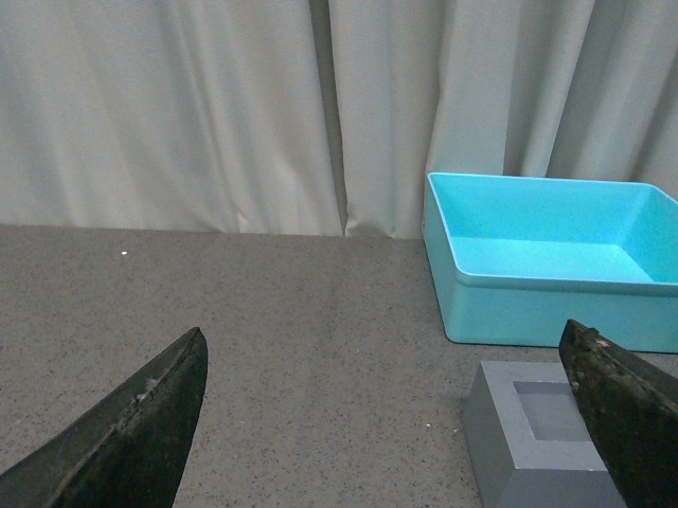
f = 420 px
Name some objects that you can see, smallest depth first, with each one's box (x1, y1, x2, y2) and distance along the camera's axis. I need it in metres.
white curtain: [0, 0, 678, 238], 0.555 m
light blue plastic bin: [424, 173, 678, 352], 0.608 m

